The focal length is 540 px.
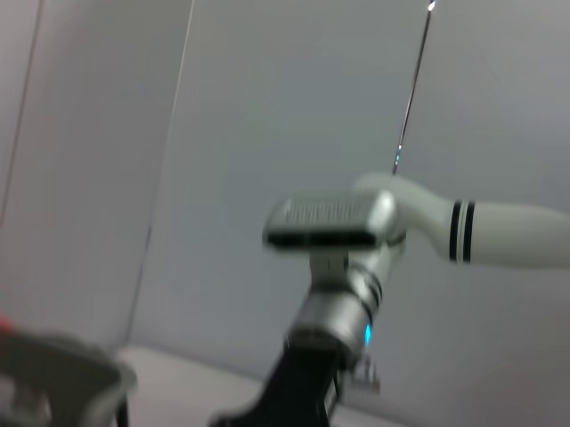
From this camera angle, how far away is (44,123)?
0.595 metres

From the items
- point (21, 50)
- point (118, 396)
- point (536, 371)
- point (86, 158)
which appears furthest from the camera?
point (536, 371)

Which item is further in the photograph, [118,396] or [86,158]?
[86,158]

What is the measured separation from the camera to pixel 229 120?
883 mm

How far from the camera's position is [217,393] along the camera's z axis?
771 mm

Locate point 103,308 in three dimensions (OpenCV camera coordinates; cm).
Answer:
(-26.2, 13.6, 81.6)

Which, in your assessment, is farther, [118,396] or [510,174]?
[510,174]

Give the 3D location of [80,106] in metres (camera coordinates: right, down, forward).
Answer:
(-0.237, -0.133, 0.653)

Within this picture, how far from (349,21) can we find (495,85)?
240 millimetres

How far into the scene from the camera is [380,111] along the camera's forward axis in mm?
838

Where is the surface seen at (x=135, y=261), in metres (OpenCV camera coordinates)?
(-0.234, 0.073, 0.888)

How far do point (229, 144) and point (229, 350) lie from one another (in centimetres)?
33.7

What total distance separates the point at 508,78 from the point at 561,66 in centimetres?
7.3

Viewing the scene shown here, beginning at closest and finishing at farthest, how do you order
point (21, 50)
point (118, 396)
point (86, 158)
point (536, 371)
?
point (118, 396) → point (21, 50) → point (86, 158) → point (536, 371)

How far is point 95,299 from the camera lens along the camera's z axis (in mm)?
786

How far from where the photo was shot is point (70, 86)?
62.6 cm

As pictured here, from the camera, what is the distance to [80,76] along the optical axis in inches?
25.20

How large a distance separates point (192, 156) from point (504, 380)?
591 mm

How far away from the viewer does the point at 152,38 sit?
785 millimetres

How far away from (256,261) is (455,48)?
0.445 m

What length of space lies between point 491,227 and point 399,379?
0.385 m

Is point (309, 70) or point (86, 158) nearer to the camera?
point (86, 158)

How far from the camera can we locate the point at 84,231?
718mm
